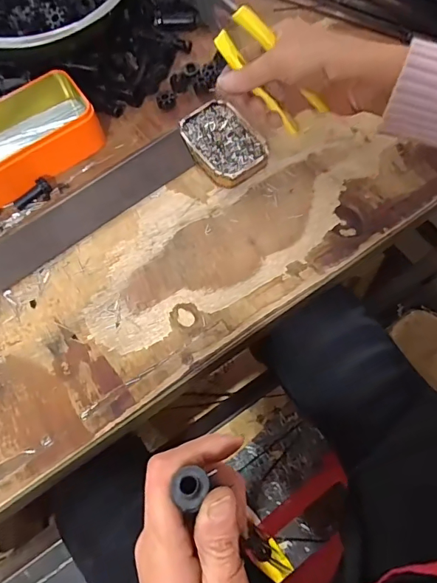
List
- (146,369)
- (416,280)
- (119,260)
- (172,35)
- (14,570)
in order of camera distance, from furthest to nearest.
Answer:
(416,280) → (14,570) → (172,35) → (119,260) → (146,369)

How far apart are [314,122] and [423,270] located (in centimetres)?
75.9

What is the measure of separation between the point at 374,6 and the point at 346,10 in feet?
0.106

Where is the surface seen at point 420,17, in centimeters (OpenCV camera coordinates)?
(22.0, -30.0, 47.9)

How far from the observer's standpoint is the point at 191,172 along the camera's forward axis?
1.434 feet

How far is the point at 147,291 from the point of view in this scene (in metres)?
0.398

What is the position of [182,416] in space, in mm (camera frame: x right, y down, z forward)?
(-83, 287, 1033)

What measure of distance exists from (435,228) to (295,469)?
62.2 cm

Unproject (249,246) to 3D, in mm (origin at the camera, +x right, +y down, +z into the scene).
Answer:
(28, -42, 409)

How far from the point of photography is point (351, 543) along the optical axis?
45.5cm

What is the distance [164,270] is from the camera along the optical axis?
15.93 inches

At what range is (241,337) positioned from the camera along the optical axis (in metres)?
0.380

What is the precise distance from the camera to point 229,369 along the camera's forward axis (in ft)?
3.583

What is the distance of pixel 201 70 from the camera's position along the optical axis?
1.547ft

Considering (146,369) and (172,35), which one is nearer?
(146,369)

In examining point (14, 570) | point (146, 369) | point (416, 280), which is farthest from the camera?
point (416, 280)

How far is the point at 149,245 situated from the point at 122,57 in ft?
0.745

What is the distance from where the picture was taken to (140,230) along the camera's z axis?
0.420 m

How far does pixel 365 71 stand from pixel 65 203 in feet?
0.923

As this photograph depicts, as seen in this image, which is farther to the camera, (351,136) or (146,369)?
(351,136)

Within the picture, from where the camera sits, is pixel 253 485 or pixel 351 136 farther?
pixel 253 485

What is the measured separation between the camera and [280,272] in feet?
1.300

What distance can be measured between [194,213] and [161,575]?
0.295 metres
